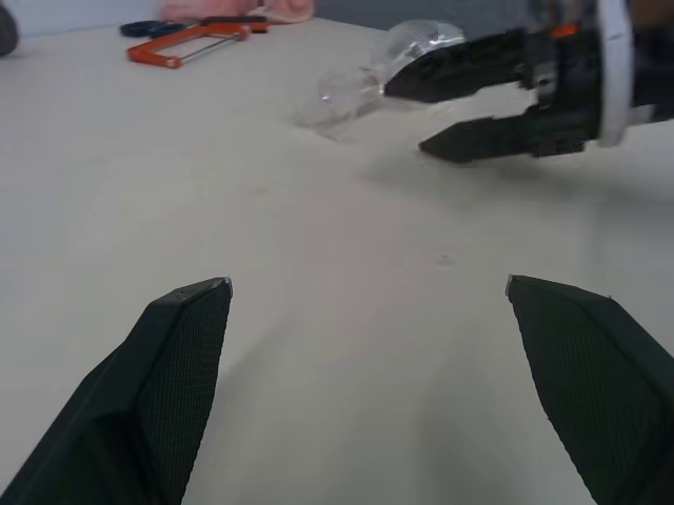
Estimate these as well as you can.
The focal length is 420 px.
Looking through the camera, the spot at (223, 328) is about 0.098 m away.
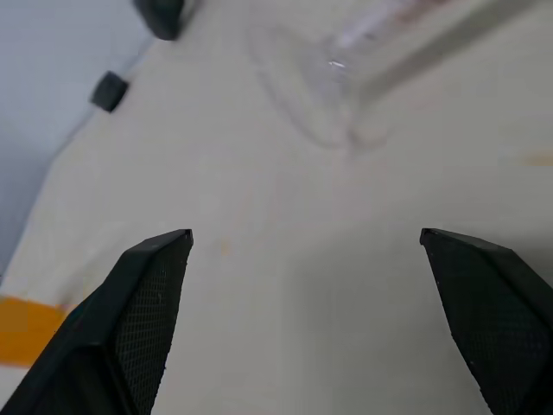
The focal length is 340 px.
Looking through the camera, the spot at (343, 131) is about 0.164 m away.
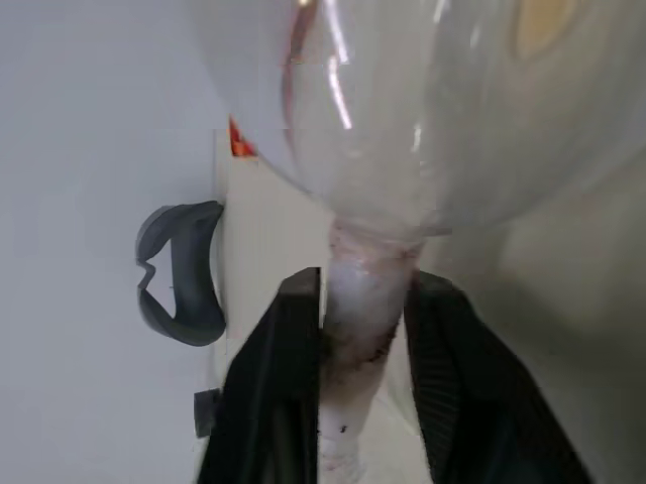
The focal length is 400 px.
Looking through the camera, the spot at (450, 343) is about 0.066 m away.
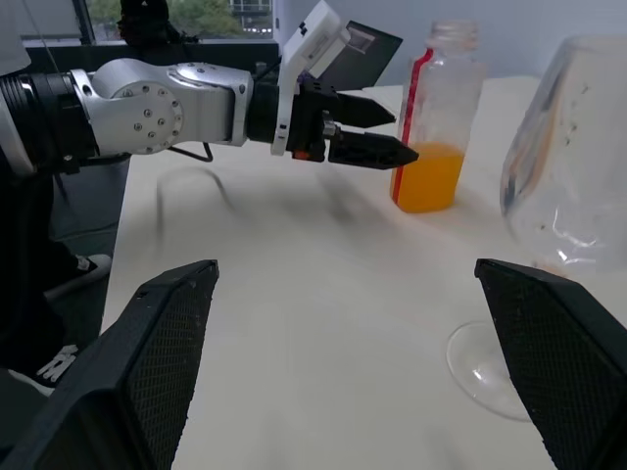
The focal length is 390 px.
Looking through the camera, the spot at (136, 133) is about 0.288 m away.
